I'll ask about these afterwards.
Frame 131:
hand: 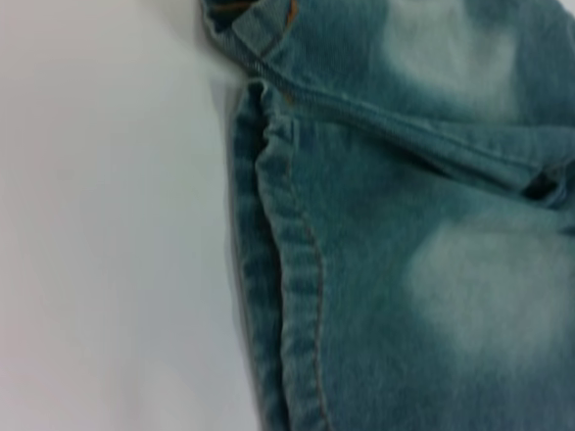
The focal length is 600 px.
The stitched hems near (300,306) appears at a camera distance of 8.1 in.
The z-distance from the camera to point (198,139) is 8.0 in.
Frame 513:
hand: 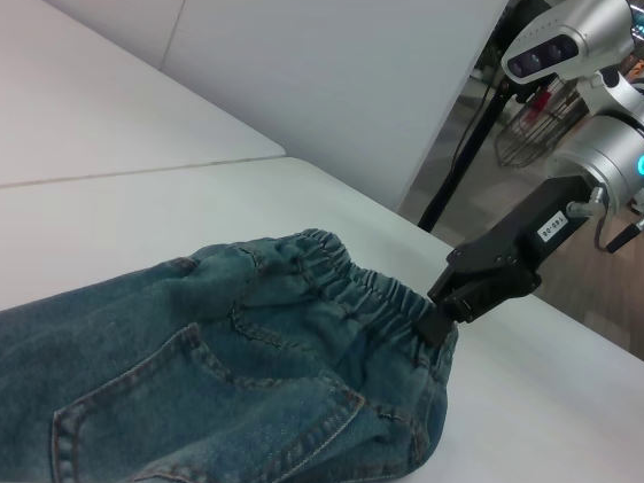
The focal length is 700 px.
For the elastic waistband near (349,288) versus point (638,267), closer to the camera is the elastic waistband near (349,288).
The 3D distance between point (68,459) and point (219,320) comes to 5.3 in.
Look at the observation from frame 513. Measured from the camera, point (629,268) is 155.0 in away.
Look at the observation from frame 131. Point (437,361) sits 10.0 in from the camera.
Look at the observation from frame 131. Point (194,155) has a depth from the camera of 7.9 in.
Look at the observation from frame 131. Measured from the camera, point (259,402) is 7.5 in away.
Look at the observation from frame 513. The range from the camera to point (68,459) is 11.1 in.
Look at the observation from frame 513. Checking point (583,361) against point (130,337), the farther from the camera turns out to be point (583,361).
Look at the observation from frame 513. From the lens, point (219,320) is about 15.8 in away.
